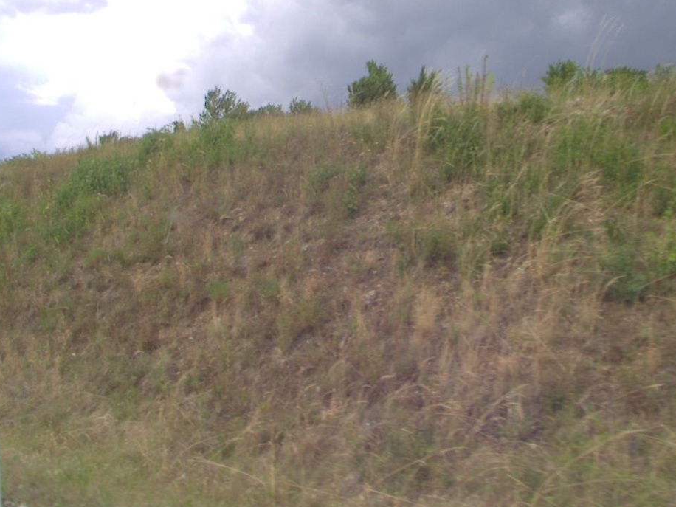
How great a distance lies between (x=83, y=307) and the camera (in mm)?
9201

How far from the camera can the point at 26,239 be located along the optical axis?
474 inches

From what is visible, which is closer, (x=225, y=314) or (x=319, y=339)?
(x=319, y=339)

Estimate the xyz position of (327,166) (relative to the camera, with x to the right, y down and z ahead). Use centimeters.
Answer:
(-13, -110, 947)

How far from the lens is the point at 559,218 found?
682 cm

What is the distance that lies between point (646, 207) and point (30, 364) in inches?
272

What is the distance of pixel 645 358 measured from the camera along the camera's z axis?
5355mm

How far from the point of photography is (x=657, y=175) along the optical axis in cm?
674

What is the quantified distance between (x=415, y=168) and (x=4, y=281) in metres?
6.55

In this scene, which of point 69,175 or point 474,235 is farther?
point 69,175

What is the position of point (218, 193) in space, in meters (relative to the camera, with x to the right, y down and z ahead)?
(-1.73, -0.84, 10.47)

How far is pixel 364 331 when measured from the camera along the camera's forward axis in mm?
6654

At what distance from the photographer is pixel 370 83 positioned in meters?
46.2

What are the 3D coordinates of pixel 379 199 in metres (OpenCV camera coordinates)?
(0.50, -0.63, 8.67)

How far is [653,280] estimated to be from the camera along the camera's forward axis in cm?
582

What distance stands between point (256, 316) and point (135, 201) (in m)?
4.82

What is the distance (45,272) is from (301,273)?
4.88m

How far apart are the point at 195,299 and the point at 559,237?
4.11m

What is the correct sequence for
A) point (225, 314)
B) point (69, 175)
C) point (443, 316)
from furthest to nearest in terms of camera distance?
point (69, 175), point (225, 314), point (443, 316)

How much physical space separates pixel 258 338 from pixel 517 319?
250cm

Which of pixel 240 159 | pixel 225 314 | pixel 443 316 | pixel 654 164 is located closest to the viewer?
pixel 443 316

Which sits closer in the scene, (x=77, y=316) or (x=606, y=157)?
(x=606, y=157)

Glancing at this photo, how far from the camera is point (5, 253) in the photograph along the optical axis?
1229 centimetres
